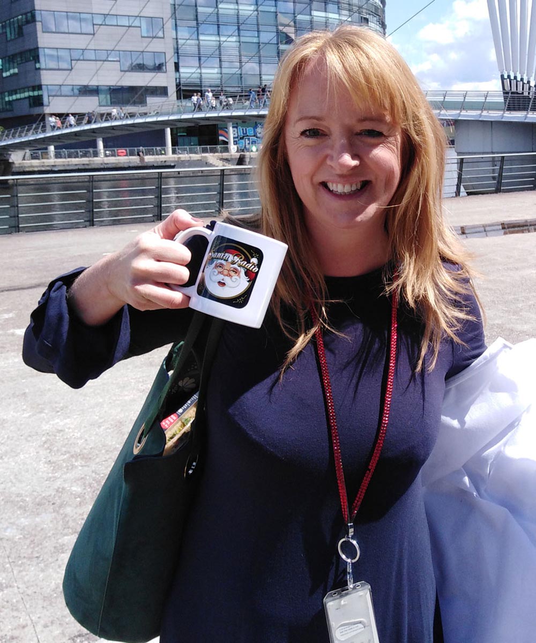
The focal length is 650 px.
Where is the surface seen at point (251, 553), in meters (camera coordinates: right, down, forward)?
(-0.03, 0.46, 1.27)

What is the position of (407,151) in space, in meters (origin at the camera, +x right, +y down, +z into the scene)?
(0.32, -0.38, 1.47)

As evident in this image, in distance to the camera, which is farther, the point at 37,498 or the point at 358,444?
the point at 37,498

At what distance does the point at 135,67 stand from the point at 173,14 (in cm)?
694

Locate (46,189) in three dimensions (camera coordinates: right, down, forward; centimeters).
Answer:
(-1164, -691, 3400)

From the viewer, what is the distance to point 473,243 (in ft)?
29.5

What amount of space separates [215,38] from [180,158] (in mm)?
19304

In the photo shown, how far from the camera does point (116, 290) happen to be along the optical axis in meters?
1.25

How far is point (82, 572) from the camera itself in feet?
4.50

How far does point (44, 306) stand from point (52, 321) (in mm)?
48

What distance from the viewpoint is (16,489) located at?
2.91 meters

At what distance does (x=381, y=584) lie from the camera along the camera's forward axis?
1.31 m

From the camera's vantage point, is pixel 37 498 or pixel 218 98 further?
pixel 218 98

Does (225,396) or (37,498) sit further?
(37,498)

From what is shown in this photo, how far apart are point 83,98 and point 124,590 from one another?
224 ft

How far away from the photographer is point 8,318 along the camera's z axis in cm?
576

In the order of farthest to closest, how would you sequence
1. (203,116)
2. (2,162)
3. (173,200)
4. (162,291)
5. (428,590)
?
(203,116) → (2,162) → (173,200) → (428,590) → (162,291)

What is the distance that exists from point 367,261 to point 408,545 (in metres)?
0.63

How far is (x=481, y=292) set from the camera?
6137 mm

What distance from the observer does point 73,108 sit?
6266 centimetres

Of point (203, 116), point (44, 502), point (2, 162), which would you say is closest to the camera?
point (44, 502)

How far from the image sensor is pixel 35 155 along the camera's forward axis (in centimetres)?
5612

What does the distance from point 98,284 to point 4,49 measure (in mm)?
73069
